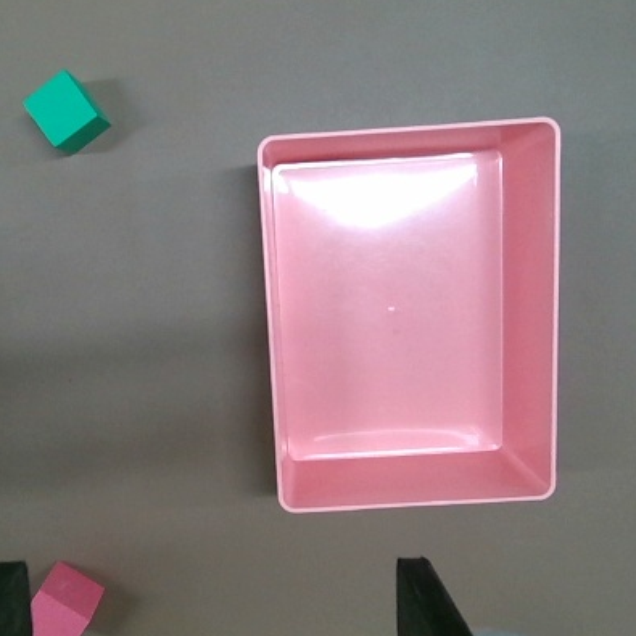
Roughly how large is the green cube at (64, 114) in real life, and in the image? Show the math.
Actual size ≈ 5.3 cm
Opposite edges: (42, 131), (90, 96)
Apparent size = sqrt((90 - 42)^2 + (131 - 96)^2) = 59 px
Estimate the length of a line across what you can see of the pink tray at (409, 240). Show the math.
Actual size ≈ 32.3 cm
Opposite edges: (407, 129), (430, 502)
Apparent size = sqrt((430 - 407)^2 + (502 - 129)^2) = 374 px
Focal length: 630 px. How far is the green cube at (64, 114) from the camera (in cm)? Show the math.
Depth = focal length * actual size / apparent size = 630 * 5.3 / 59 = 56.6 cm
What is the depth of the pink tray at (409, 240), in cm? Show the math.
Depth = focal length * actual size / apparent size = 630 * 32.3 / 374 = 54.4 cm
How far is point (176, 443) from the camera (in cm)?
64.5
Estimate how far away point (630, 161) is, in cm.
58.0
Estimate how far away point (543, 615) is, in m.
0.664
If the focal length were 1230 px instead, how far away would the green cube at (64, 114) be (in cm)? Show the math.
Depth = focal length * actual size / apparent size = 1230 * 5.3 / 59 = 110.5 cm
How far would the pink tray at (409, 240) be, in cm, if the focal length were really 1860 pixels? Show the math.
Depth = focal length * actual size / apparent size = 1860 * 32.3 / 374 = 160.6 cm
